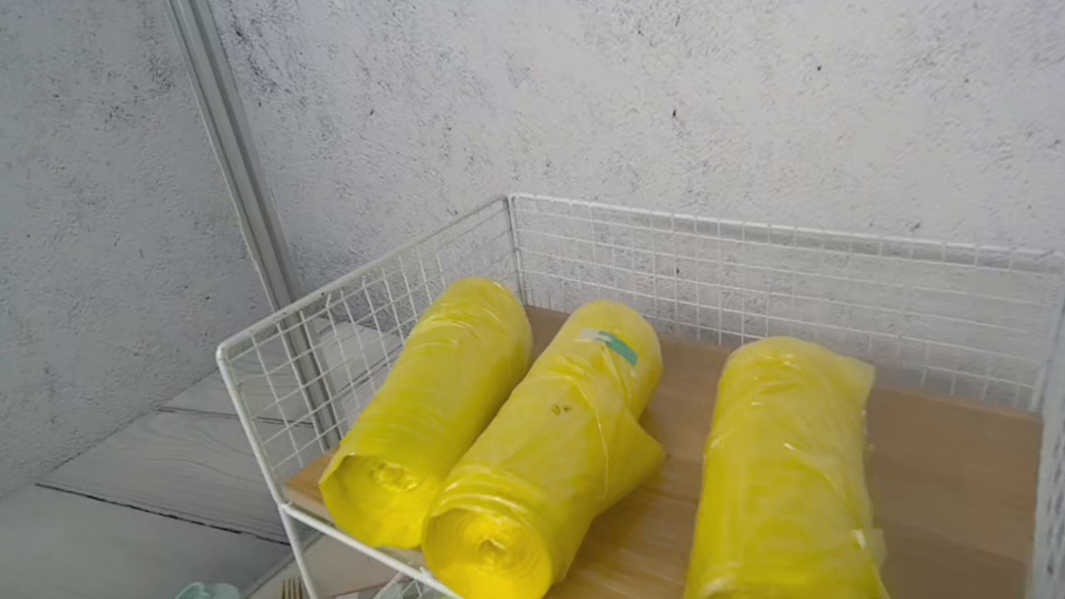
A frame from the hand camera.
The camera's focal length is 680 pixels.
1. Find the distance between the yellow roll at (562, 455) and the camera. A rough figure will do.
about 0.24 metres
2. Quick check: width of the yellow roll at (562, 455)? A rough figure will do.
about 0.05 metres
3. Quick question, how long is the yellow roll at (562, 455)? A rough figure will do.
about 0.13 metres
